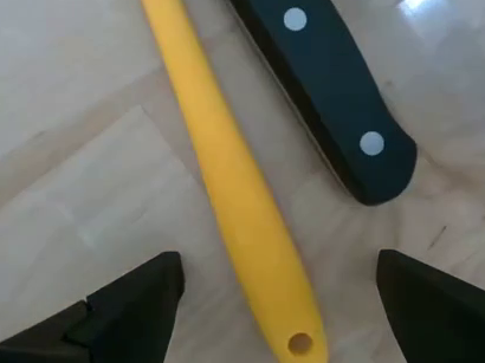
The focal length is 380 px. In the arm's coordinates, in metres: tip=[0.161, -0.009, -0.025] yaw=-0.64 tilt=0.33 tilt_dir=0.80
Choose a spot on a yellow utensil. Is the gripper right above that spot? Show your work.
Yellow utensil: pixel (230, 187)
Where the gripper would land: (273, 263)
Offset right in the picture ≈ -0.013 m
Offset up in the picture ≈ 0.021 m
Picture right, in the arm's axes = (cos(yaw), sin(yaw)) = (cos(-0.64), sin(-0.64)) = (0.802, -0.597)
Picture up, in the arm's axes = (-sin(yaw), cos(yaw)) = (0.597, 0.802)
Move = offset right · picture right + offset up · picture up = -0.013 · (0.802, -0.597) + 0.021 · (0.597, 0.802) = (0.002, 0.025) m
Target = tip + move = (0.161, -0.009) + (0.002, 0.025) = (0.163, 0.016) m
Distance to move = √(0.002² + 0.025²) = 0.025 m
Lined up (within 0.02 m)? 0.025 ≥ 0.02, so no
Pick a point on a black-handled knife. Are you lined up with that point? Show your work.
Black-handled knife: pixel (323, 80)
Where the gripper would land: (273, 263)
Offset right in the picture ≈ 0.009 m
Offset up in the picture ≈ 0.047 m
Picture right, in the arm's axes = (cos(yaw), sin(yaw)) = (cos(-0.64), sin(-0.64)) = (0.802, -0.597)
Picture up, in the arm's axes = (-sin(yaw), cos(yaw)) = (0.597, 0.802)
Move = offset right · picture right + offset up · picture up = 0.009 · (0.802, -0.597) + 0.047 · (0.597, 0.802) = (0.035, 0.032) m
Target = tip + move = (0.161, -0.009) + (0.035, 0.032) = (0.196, 0.023) m
Distance to move = √(0.035² + 0.032²) = 0.047 m
Lined up (within 0.02 m)? 0.047 ≥ 0.02, so no
